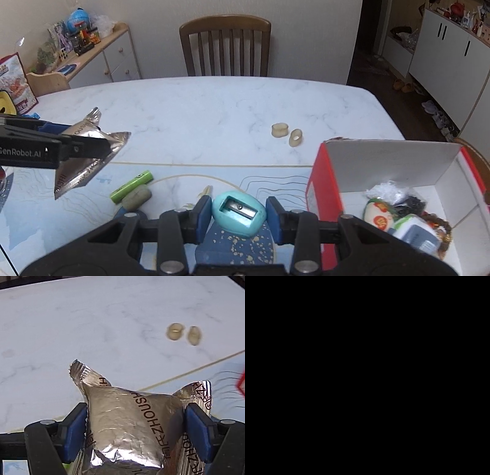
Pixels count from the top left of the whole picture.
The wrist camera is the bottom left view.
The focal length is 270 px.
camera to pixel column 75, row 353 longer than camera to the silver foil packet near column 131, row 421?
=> yes
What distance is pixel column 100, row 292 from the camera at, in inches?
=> Roughly 20.5 in.
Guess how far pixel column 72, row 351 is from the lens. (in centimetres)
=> Maybe 41.7 cm.
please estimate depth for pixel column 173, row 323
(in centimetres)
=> 46.6 cm or so.
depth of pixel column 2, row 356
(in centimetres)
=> About 39.0 cm from the camera.
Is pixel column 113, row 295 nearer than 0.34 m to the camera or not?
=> no
